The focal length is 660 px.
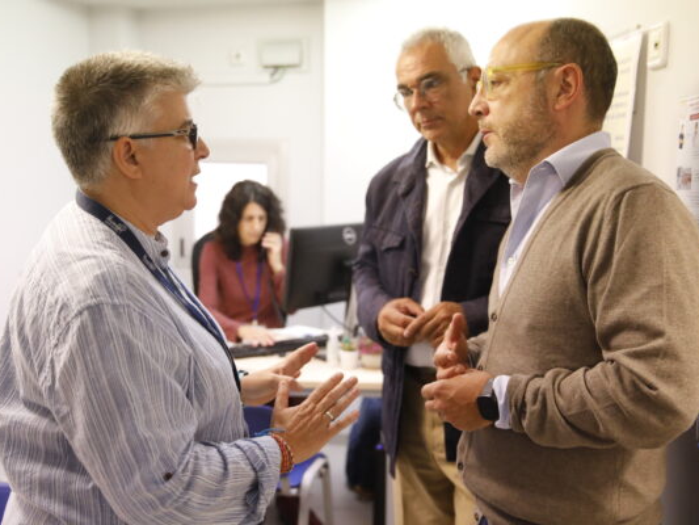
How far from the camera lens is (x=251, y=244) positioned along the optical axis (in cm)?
338

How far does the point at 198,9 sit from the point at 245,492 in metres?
4.14

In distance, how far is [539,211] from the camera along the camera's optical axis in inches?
51.6

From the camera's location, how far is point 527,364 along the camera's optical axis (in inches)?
46.8

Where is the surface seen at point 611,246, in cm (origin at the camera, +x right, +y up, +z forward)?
(42, 3, 106)

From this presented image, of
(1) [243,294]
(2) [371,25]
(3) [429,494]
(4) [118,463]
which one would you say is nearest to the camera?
(4) [118,463]

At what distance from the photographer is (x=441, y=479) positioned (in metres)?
1.87

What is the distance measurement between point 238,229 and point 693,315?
2.60 meters

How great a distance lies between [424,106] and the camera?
1.87m

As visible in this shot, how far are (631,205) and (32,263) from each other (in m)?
0.96

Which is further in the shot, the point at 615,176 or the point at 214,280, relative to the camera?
the point at 214,280

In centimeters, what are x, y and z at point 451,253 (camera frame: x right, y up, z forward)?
(27, 2, 176)

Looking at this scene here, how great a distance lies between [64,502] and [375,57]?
3536 millimetres

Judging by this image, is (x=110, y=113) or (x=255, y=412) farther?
(x=255, y=412)

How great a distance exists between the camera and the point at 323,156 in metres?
4.53

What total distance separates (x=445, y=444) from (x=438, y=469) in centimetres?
13

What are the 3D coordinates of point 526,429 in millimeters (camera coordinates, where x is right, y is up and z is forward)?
(303, -286, 1137)

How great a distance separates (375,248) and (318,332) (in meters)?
0.93

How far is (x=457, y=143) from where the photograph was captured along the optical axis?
189 cm

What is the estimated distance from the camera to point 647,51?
5.33ft

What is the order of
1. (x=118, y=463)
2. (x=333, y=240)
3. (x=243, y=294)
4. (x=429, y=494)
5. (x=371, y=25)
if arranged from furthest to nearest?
(x=371, y=25) > (x=243, y=294) > (x=333, y=240) > (x=429, y=494) > (x=118, y=463)

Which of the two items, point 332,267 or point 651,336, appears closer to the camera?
point 651,336

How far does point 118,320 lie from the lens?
96cm
